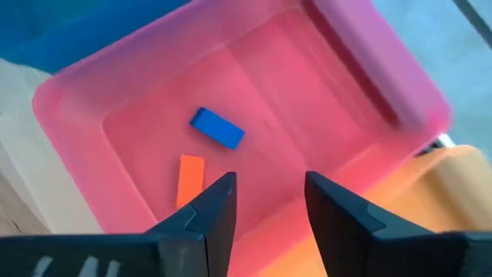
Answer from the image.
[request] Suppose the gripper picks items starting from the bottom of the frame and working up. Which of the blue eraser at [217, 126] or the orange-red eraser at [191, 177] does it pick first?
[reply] the orange-red eraser
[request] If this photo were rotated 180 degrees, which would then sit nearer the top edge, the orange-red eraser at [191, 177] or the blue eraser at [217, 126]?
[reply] the orange-red eraser
